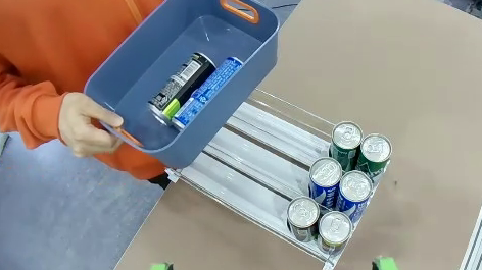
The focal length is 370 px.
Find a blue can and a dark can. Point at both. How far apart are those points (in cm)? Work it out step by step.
Blue can: pixel (355, 191), depth ~ 55.9 cm
Dark can: pixel (303, 212), depth ~ 56.9 cm
Difference across the image ~ 8.7 cm
Depth difference = 56.9 - 55.9 = 1.0 cm
Straight-line distance = sqrt(difference across the image**2 + depth difference**2) = sqrt(8.7**2 + 1.0**2) = 8.8 cm
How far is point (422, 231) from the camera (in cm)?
65.7
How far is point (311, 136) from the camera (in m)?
0.76
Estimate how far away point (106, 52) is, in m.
0.57
